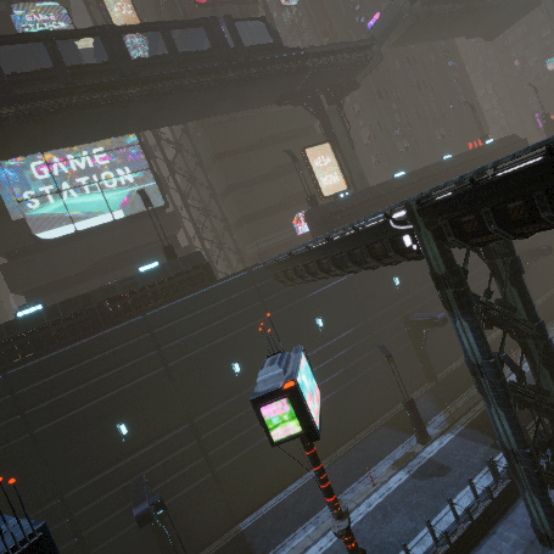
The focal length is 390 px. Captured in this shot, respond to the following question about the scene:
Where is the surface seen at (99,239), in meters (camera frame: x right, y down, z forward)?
(-12.91, -2.86, 30.17)

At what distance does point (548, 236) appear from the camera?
107 feet

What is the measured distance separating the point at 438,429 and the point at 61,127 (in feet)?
86.8

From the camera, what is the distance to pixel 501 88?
228 ft

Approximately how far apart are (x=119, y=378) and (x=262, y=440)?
817 cm

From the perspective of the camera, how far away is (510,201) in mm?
8912

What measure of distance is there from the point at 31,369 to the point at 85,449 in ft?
14.6

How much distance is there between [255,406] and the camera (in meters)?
9.09

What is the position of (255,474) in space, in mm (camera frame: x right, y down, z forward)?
(-1061, 10654, 21860)

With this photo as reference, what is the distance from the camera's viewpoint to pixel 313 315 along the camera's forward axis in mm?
24012

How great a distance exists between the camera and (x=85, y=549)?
19.1m

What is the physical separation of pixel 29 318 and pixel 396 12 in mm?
33598

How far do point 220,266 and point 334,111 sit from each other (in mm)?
23091

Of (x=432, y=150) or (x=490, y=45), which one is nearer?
(x=432, y=150)

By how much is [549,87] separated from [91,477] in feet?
290

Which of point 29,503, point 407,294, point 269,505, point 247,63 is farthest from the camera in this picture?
point 407,294

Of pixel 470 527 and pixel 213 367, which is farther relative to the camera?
pixel 213 367

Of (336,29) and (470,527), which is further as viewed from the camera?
(336,29)

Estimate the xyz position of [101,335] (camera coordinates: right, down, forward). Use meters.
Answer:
(-8.26, 2.75, 19.79)

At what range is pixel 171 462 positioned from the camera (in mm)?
20300

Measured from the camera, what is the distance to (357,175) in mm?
29812

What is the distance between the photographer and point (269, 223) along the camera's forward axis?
34976 mm

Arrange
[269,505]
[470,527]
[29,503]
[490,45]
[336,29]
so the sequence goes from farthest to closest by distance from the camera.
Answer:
[490,45] > [336,29] > [269,505] > [29,503] > [470,527]
